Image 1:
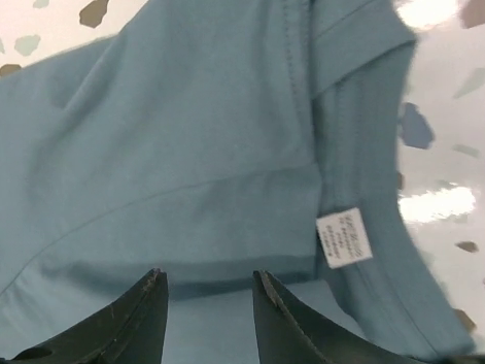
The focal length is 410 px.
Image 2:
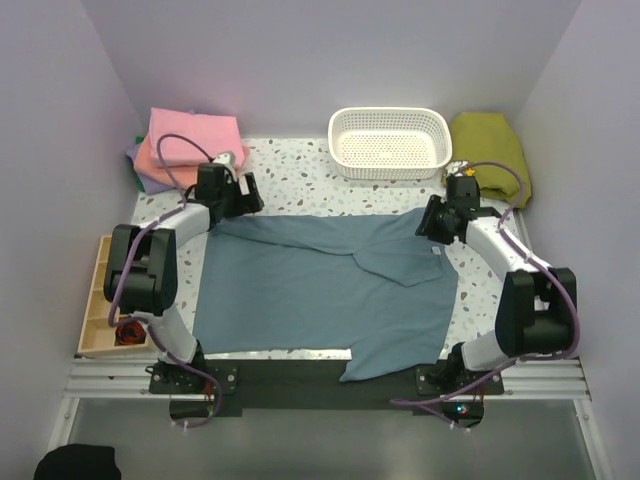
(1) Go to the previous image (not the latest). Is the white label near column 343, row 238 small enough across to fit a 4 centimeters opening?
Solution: yep
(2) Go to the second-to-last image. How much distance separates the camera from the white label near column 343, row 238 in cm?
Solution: It's 19.4 centimeters away.
